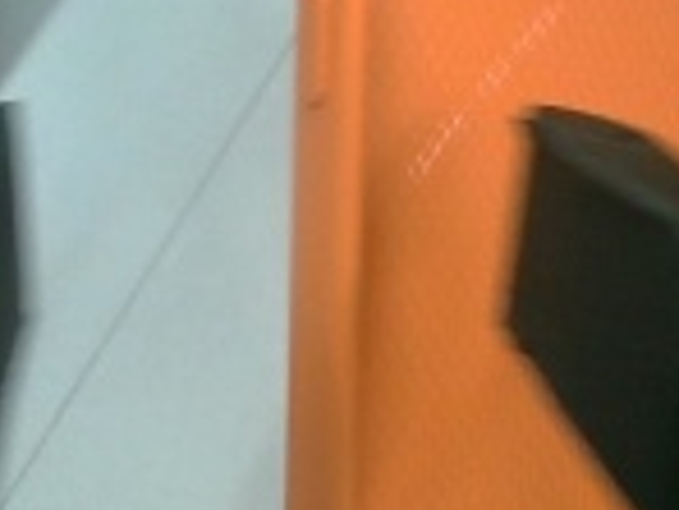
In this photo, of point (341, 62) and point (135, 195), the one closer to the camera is point (341, 62).
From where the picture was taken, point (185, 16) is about 24.4 cm away.
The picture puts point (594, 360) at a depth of 9.2 cm.
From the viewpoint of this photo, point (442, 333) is 12.3 cm away.
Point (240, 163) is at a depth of 23.0 cm.
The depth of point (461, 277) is 12.6 cm.
